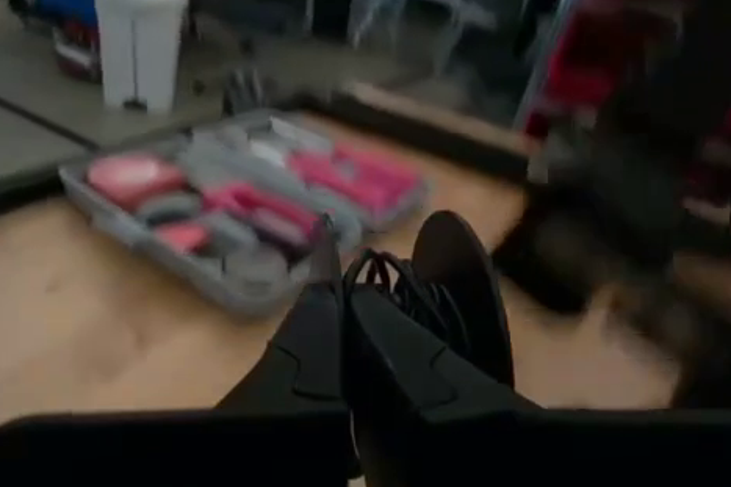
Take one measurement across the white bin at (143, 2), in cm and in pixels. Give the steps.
True span ≈ 37.8 cm
Edges: (101, 37), (179, 47)
Apparent span = √((179 − 101)² + (47 − 37)²) = 79 px
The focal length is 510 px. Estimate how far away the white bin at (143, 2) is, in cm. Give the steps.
Depth = focal length × true span / apparent span = 510 × 37.8 / 79 = 244.0 cm
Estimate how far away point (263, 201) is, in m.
0.377
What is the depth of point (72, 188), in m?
0.359
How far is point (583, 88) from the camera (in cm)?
155.5
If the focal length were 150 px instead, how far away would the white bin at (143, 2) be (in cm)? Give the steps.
Depth = focal length × true span / apparent span = 150 × 37.8 / 79 = 71.8 cm
